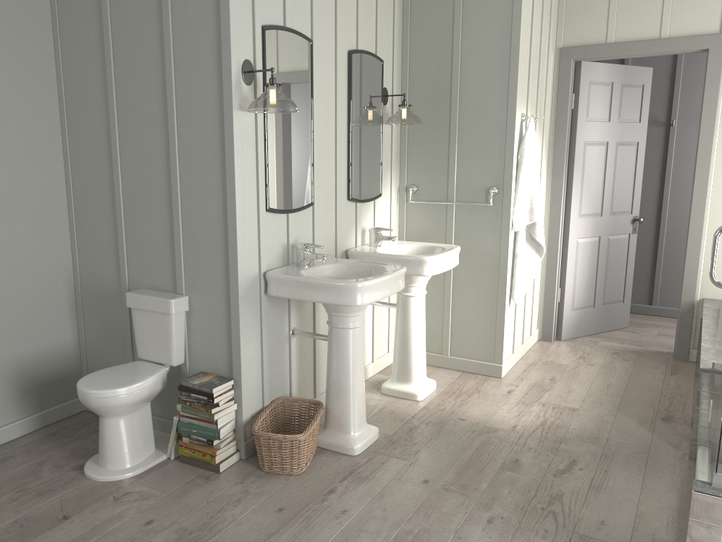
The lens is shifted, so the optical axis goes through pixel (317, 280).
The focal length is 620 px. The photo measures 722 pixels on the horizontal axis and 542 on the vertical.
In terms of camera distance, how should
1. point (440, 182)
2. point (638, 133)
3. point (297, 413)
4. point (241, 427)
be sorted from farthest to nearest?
1. point (638, 133)
2. point (440, 182)
3. point (297, 413)
4. point (241, 427)

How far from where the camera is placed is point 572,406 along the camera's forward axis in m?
3.63

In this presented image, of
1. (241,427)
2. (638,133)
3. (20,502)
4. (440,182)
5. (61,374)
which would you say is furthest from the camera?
(638,133)

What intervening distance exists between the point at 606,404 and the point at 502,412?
655 mm

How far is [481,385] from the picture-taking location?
13.0ft

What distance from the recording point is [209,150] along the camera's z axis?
2820 millimetres

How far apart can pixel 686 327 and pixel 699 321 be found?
9 centimetres

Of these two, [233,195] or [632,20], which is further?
[632,20]

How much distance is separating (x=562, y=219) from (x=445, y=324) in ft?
4.37

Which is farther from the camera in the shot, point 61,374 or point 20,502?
point 61,374

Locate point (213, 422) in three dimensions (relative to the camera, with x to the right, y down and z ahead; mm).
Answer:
(-478, 649, 2858)

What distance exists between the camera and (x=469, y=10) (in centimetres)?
382

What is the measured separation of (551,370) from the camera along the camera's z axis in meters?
4.24

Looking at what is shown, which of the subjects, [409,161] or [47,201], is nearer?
[47,201]

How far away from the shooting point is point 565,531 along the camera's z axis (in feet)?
8.00

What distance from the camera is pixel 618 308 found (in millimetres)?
5168

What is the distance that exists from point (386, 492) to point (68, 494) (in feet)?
4.56

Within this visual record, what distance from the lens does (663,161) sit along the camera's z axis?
17.8ft

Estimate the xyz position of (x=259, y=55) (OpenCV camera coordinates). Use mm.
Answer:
(-261, -1014, 2805)

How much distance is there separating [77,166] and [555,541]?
2865 millimetres

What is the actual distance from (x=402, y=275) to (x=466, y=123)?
1400 millimetres

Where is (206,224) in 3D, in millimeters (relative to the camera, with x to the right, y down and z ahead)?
(-514, -264, 2902)

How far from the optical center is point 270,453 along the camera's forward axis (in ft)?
9.34
